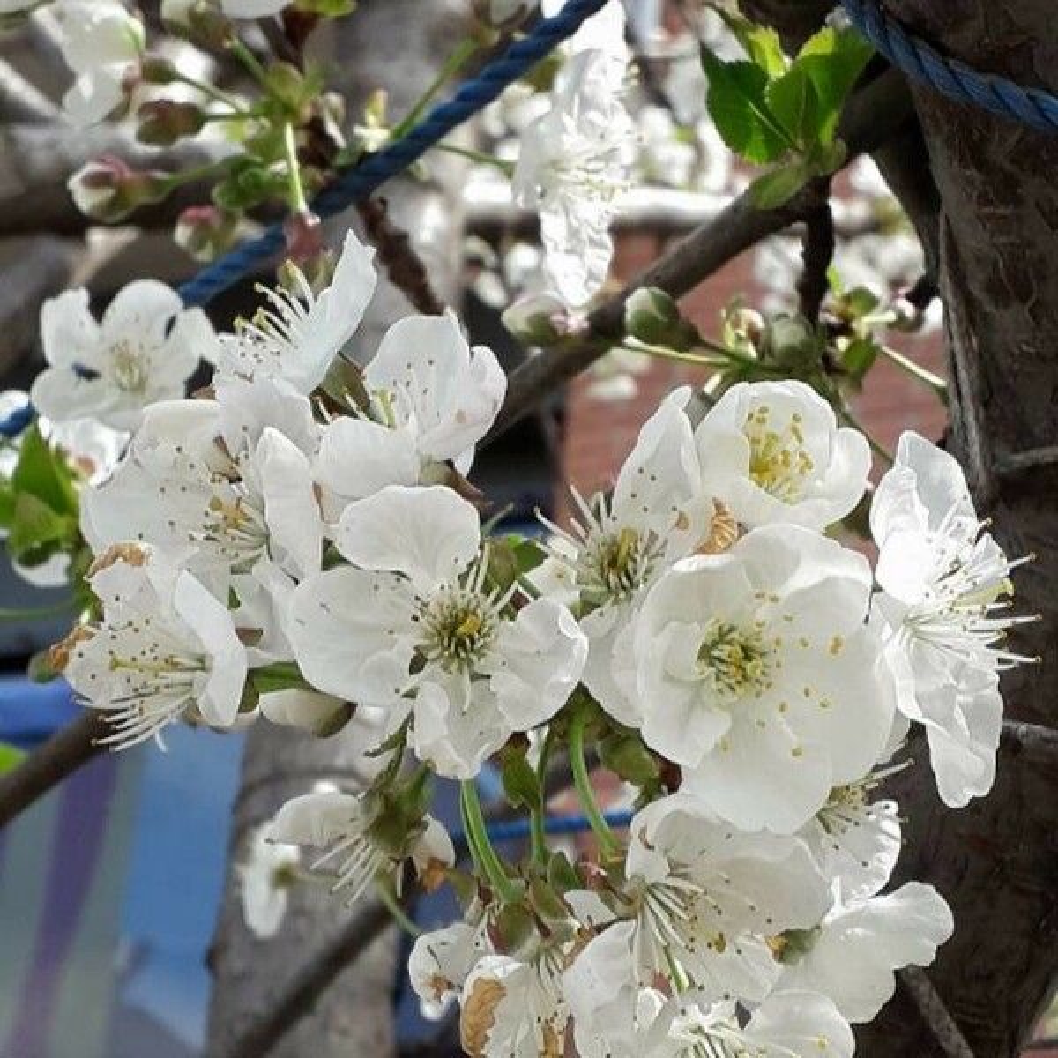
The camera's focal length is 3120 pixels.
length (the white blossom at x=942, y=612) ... 0.04 meters.
